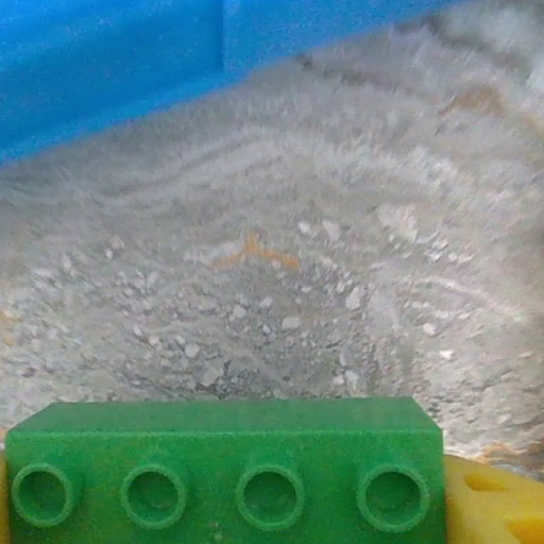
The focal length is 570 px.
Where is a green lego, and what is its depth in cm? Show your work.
Location: (294, 511)
Edges: (10, 510), (444, 510)
Span in pixels = 444 − 10 = 434 px
True span ≈ 6.2 cm
Distance from the camera = focal length × true span / span in pixels = 570 × 6.2 / 434 = 8.1 cm
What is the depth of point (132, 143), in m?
0.142
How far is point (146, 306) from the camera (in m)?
0.139
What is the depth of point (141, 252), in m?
0.140
